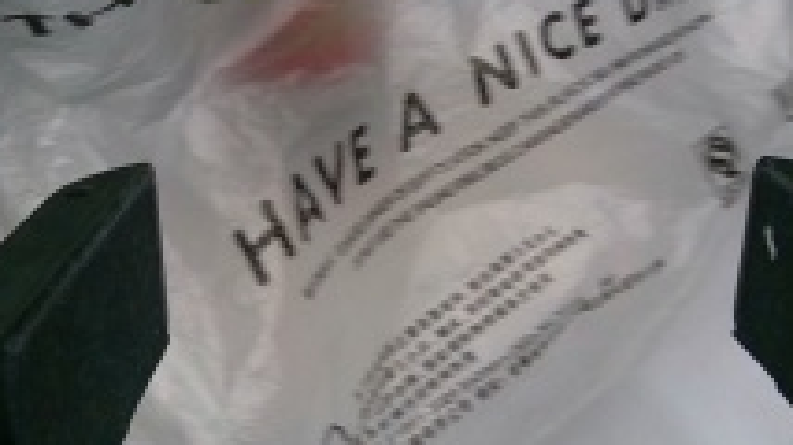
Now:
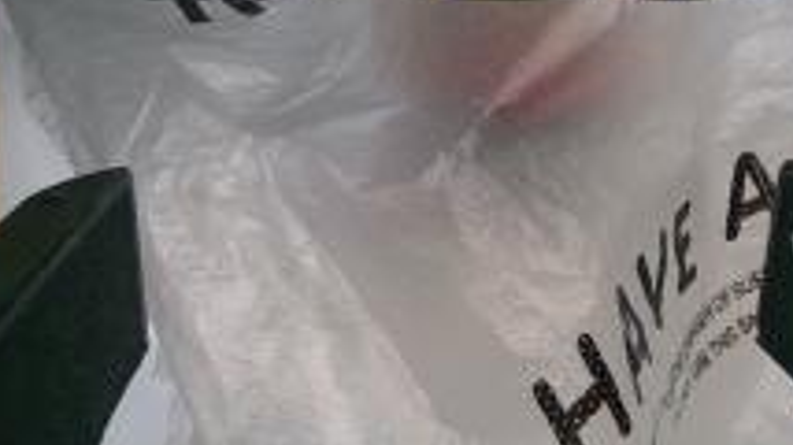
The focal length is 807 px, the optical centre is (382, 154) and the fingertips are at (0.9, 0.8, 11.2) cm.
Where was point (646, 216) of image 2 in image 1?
[325, 133]
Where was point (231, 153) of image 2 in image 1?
[52, 118]
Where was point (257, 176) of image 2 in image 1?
[71, 131]
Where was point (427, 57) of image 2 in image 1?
[186, 43]
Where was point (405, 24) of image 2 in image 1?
[177, 22]
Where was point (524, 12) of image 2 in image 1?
[245, 7]
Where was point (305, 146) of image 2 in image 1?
[102, 108]
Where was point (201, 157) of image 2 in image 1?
[31, 122]
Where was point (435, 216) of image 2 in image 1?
[175, 140]
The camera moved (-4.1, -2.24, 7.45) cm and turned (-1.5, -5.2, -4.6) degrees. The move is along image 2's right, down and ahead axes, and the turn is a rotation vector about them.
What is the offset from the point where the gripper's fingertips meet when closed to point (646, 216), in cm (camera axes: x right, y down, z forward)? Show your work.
Same point in image 1: (325, 133)
Lens distortion: small
With the camera's turn undone = (325, 133) rotated by (1.5, 5.2, 4.6) degrees = (401, 110)
Shift in x = 401 - 646 = -245 px
Pixels from centre = 401 - 382 = 19 px
Depth = (focal length × move right - pixels from centre × move ahead) / shift = (807 × (-4.1) - 19 × 7.45) / (-245) = (-3308.7 - 141.55) / (-245) = -3450.25 / (-245) = 14.1 cm
Right of the camera = (x - centre x) × depth / focal length = (646 - 382) × 14.1 / 807 = 4.6 cm
Down from the camera = (y - centre y) × depth / focal length = (216 - 154) × 14.1 / 807 = 1.1 cm
From the fingertips = (right, down, depth) - fingertips = (4.6, 1.1, 14.1) - (0.9, 0.8, 11.2) = (3.7, 0.3, 2.9) cm
Between the fingers? no
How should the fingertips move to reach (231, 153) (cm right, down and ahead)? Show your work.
Same point in image 1: (52, 118)
Lens distortion: small
With the camera's turn undone = (52, 118) rotated by (1.5, 5.2, 4.6) degrees = (139, 76)
Shift in x = 139 - 231 = -92 px
Pixels from centre = 139 - 382 = -243 px
Depth = (focal length × move right - pixels from centre × move ahead) / shift = (807 × (-4.1) - (-243) × 7.45) / (-92) = (-3308.7 - (-1810.35)) / (-92) = -1498.35 / (-92) = 16.3 cm
Right of the camera = (x - centre x) × depth / focal length = (231 - 382) × 16.3 / 807 = -3.0 cm
Down from the camera = (y - centre y) × depth / focal length = (153 - 154) × 16.3 / 807 = 0.0 cm
From the fingertips = (right, down, depth) - fingertips = (-3.0, 0.0, 16.3) - (0.9, 0.8, 11.2) = (-3.9, -0.8, 5.1) cm
Between the fingers? no
